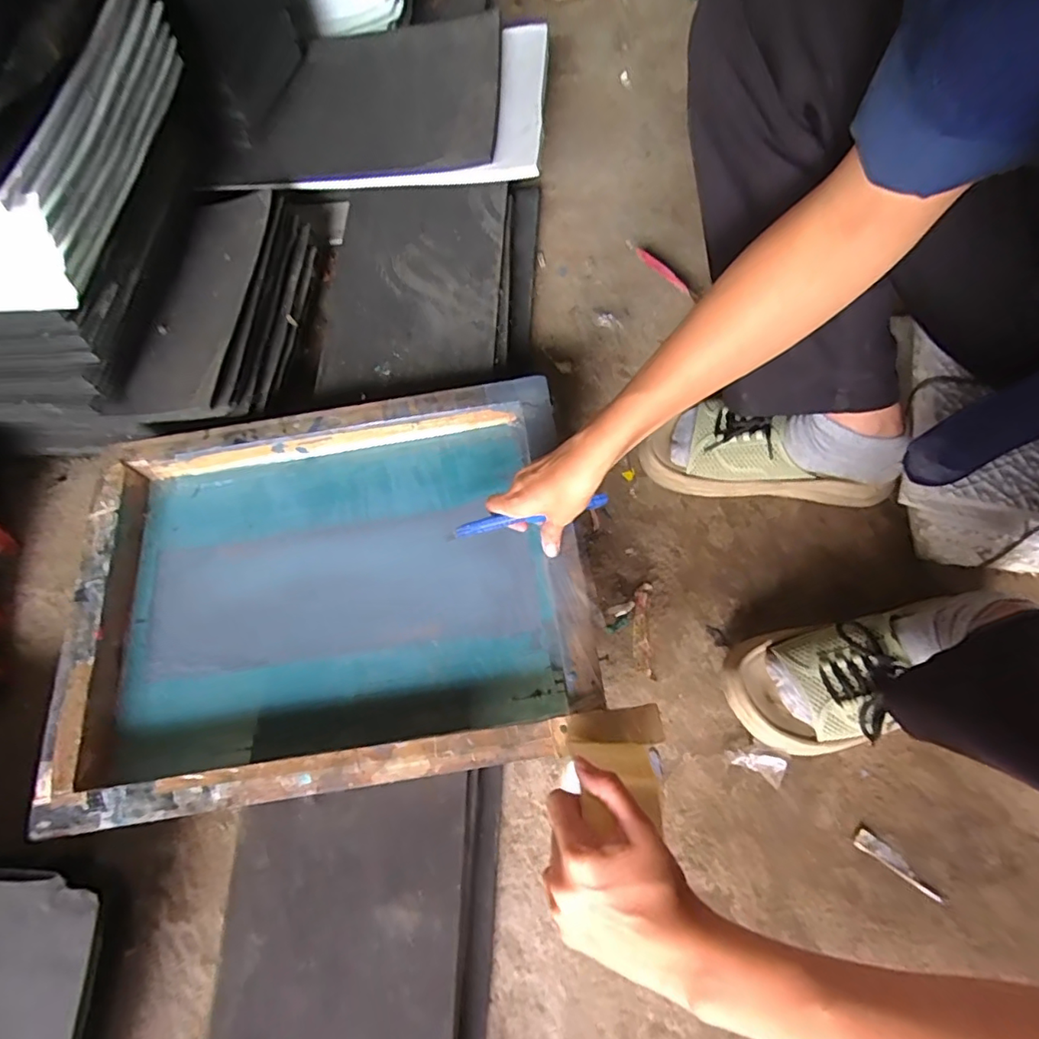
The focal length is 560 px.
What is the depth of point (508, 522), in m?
0.482
